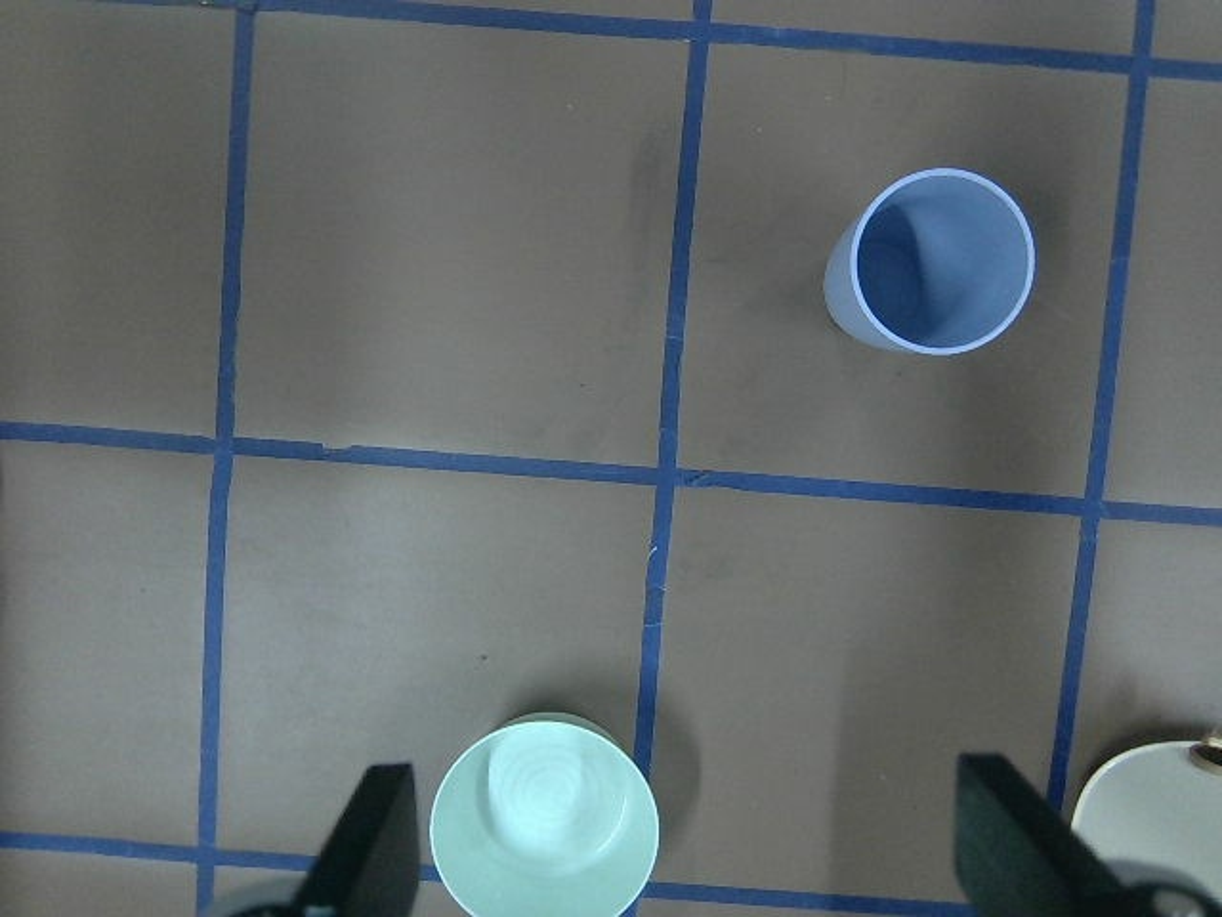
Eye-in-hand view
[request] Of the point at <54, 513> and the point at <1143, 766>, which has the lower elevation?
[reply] The point at <54, 513>
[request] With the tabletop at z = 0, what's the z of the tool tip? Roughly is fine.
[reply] 33 cm
